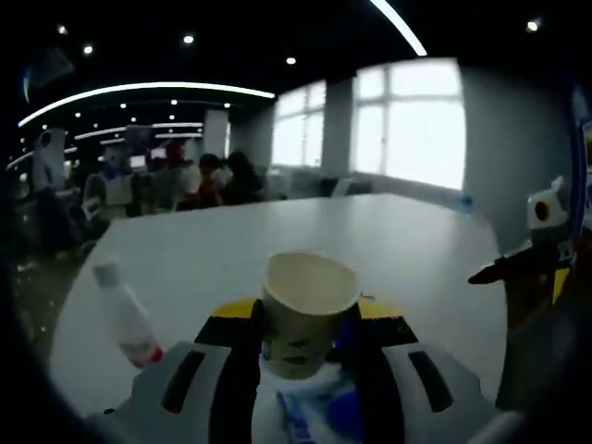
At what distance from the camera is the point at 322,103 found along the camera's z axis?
3231 mm

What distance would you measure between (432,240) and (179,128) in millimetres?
6099

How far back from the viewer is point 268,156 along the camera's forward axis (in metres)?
4.749

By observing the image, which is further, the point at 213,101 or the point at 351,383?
the point at 213,101

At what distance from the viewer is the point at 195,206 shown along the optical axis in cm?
207.3

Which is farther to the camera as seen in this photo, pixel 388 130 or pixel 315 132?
pixel 315 132

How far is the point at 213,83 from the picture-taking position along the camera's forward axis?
294.5cm

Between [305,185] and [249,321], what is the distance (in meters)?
2.680

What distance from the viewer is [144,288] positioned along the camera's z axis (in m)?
0.284

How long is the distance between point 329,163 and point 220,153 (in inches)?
139.90

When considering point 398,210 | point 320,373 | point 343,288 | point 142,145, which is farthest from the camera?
point 142,145

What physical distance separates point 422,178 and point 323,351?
261.3 centimetres

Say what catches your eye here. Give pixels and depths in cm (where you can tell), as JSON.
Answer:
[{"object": "white table", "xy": [277, 240], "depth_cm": 60.6}, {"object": "cream paper cup", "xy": [306, 313], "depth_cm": 8.1}, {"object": "red band", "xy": [154, 354]}]

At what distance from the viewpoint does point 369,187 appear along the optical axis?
2824mm

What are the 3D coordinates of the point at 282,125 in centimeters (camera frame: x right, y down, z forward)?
(-50.5, -216.2, 422.8)

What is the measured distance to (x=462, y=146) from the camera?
1632 millimetres

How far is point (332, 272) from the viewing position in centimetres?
12.4

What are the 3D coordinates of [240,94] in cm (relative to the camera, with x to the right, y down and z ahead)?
(-173.7, -338.0, 444.2)
